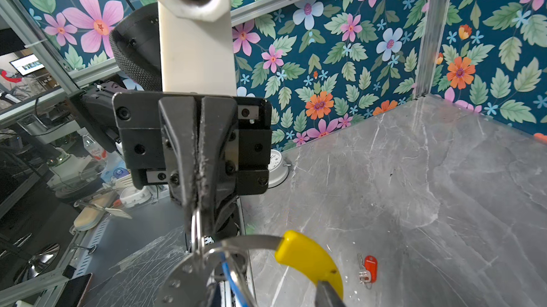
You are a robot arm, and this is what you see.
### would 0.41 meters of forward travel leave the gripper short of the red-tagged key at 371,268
no

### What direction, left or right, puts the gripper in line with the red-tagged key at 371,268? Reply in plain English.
The red-tagged key at 371,268 is positioned to the gripper's right.

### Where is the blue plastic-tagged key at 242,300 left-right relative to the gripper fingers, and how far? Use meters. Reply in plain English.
The lateral offset of the blue plastic-tagged key at 242,300 from the gripper fingertips is 0.008 meters left.

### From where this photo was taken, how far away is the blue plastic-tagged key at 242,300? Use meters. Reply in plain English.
Measured from the camera, the blue plastic-tagged key at 242,300 is 0.079 meters away.

